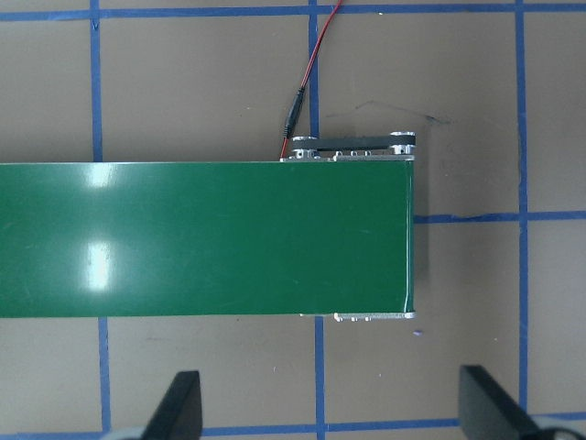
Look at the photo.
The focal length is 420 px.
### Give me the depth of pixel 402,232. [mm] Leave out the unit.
415

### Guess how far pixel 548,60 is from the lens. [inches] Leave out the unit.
18.9

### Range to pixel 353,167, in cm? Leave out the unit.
41.0

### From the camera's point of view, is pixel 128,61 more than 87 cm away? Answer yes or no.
No

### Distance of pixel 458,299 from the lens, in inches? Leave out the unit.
19.2

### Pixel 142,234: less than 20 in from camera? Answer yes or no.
Yes

